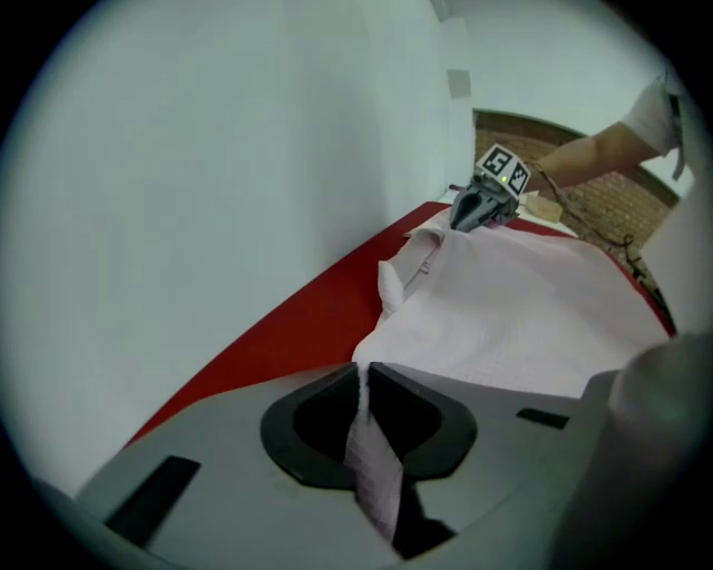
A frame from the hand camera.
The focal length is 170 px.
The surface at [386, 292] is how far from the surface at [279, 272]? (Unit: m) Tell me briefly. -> Roughly 0.120m.
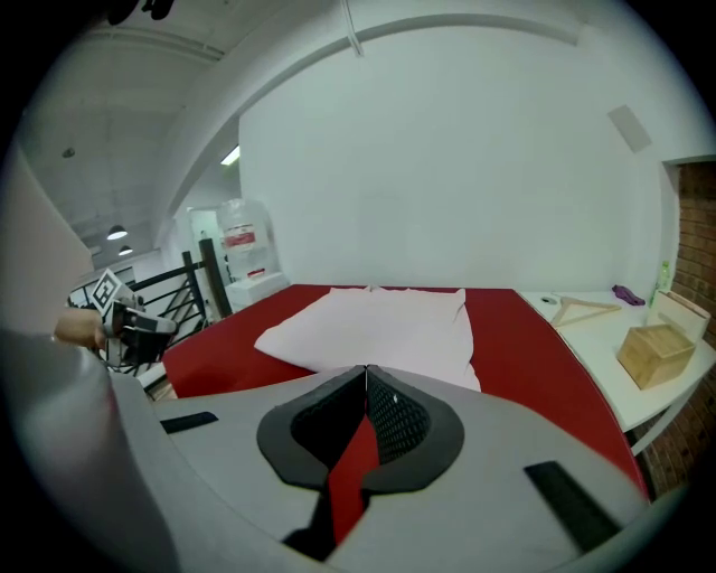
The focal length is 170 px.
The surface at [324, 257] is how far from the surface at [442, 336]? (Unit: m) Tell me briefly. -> Roughly 0.698m.
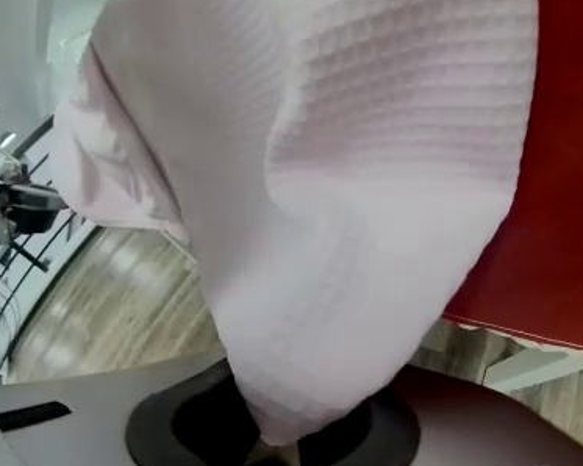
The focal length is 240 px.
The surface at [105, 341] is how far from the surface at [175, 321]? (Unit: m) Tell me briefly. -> Roughly 0.463m.
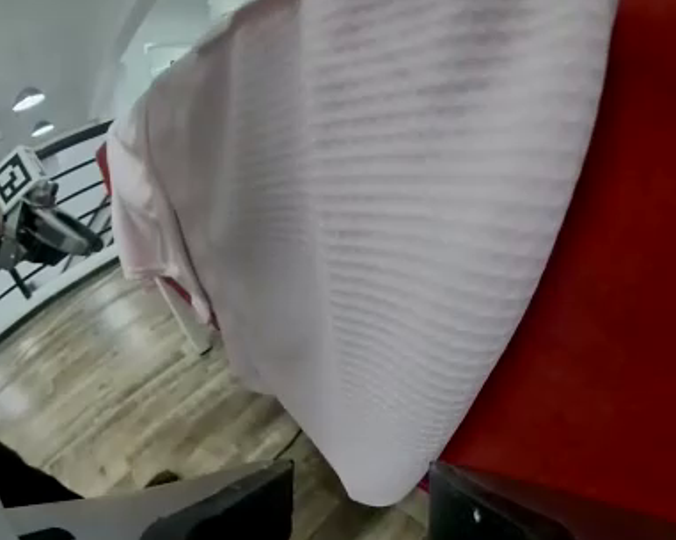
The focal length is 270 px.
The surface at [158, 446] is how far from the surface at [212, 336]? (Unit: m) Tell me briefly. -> Roughly 0.474m.
